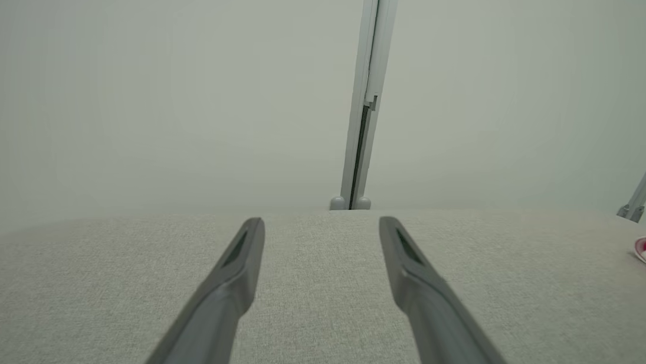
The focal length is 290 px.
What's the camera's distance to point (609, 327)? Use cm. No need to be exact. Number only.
24
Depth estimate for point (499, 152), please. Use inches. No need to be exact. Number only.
32
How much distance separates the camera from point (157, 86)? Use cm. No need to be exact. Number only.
61
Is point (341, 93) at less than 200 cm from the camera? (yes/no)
Yes.
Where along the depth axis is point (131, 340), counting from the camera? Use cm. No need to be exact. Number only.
21
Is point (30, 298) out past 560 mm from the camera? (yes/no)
No.
